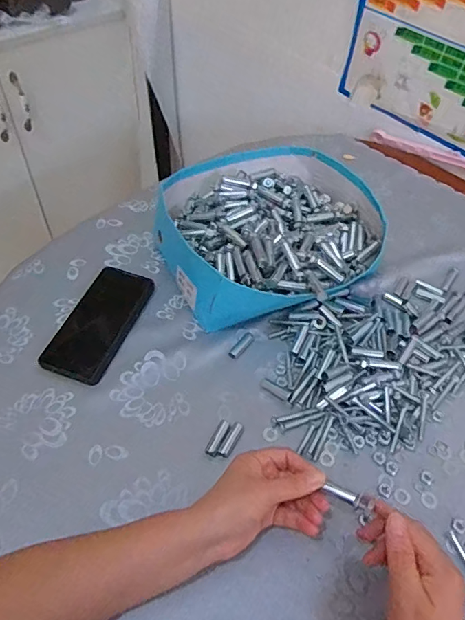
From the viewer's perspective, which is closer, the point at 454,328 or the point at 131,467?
the point at 131,467

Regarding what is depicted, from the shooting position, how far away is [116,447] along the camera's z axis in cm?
47.7

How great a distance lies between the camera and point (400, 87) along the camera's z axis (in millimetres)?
817

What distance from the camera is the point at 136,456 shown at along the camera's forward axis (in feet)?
1.554

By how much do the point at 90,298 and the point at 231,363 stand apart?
8.12 inches

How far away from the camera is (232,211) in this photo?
63.0cm

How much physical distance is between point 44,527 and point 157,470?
0.114 metres

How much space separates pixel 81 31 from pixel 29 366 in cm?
94.1

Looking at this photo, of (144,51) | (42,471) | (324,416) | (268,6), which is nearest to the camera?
(42,471)

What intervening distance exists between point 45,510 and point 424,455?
0.392 meters

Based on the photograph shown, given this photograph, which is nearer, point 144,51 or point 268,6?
point 268,6

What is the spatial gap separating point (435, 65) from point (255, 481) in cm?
74.3

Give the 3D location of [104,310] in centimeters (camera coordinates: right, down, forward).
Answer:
(-16.5, 0.0, 58.4)

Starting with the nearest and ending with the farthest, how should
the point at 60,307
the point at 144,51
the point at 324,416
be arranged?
the point at 324,416
the point at 60,307
the point at 144,51

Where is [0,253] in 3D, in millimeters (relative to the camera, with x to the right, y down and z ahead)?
(-684, -167, 1331)

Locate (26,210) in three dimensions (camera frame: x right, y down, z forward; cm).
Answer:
(-59.0, -28.5, 129.5)

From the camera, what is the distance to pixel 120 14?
111.9cm

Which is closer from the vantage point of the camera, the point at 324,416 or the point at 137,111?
the point at 324,416

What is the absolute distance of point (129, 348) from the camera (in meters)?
0.553

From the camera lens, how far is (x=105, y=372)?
53.0 centimetres

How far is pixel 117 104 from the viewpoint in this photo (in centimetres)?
124.3

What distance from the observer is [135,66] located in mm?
1198

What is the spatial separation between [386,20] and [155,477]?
810mm
